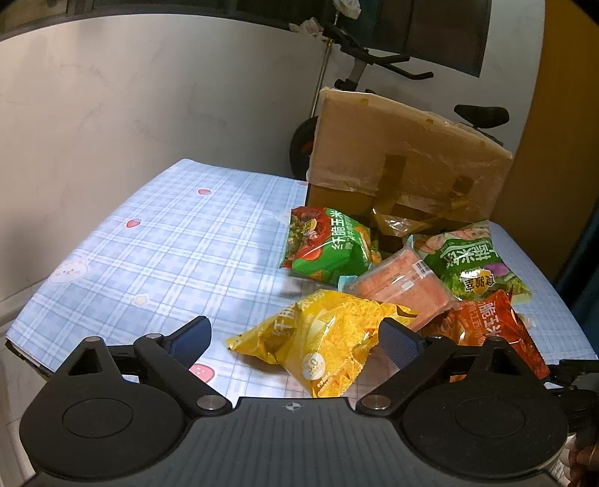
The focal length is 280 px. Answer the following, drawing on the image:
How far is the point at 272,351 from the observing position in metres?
0.237

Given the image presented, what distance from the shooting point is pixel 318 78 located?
4.780 feet

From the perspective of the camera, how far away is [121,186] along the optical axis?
37.75 inches

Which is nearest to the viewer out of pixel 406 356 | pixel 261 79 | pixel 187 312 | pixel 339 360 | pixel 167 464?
pixel 167 464

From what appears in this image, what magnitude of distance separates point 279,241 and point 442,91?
1221 mm

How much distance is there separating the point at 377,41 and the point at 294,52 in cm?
52.5

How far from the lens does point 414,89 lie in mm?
1163

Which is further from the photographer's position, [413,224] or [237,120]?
[237,120]

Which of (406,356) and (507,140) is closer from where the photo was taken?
(406,356)

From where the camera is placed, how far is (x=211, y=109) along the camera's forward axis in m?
1.103

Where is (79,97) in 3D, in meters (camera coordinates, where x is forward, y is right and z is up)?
(0.646, -0.754, 0.523)

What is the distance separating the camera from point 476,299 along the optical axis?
27.3cm

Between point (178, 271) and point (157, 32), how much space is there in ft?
3.286

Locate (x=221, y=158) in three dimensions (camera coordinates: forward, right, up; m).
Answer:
(1.284, -0.362, 0.437)

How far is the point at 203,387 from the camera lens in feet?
0.213

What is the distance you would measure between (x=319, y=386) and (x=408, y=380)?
0.418 feet

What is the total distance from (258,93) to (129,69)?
664 millimetres

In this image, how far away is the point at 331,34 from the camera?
103.6 centimetres

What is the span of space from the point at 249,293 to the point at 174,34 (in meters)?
1.079

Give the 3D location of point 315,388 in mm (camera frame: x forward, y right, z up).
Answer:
(178, 13, -96)

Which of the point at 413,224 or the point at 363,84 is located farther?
the point at 363,84

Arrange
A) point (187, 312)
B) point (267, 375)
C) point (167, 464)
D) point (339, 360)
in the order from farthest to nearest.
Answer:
1. point (187, 312)
2. point (267, 375)
3. point (339, 360)
4. point (167, 464)

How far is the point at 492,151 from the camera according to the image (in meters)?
0.307
